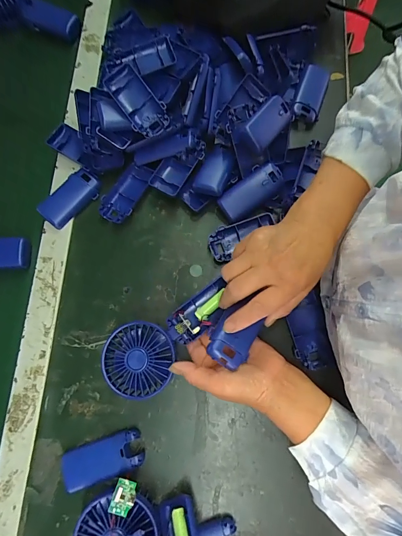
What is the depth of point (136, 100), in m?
0.409
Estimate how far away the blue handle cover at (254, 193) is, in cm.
44.8
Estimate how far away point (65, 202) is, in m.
0.451
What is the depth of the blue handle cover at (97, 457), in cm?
38.0
